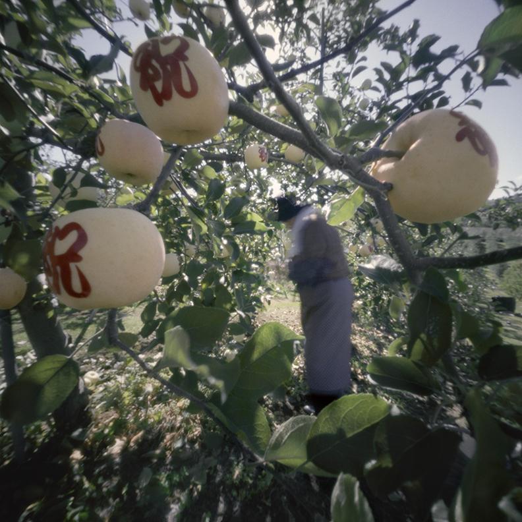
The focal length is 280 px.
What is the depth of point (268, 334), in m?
0.632
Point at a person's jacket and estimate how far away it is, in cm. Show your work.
Location: (318, 254)
Edge pixels: (313, 284), (323, 218)
Size in pixels = sqrt((323 - 313)^2 + (284 - 218)^2) = 67 px
Physical size: about 48.5 cm
Distance = focal length * physical size / size in pixels = 280 * 48.5 / 67 = 202.7 cm
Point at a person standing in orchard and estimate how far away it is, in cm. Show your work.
Location: (319, 302)
Edge pixels: (308, 205), (333, 399)
Size in pixels = sqrt((333 - 308)^2 + (399 - 205)^2) = 196 px
Physical size: about 140.8 cm
Distance = focal length * physical size / size in pixels = 280 * 140.8 / 196 = 201.1 cm
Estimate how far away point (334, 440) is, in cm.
52.0
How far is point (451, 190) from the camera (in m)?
0.662
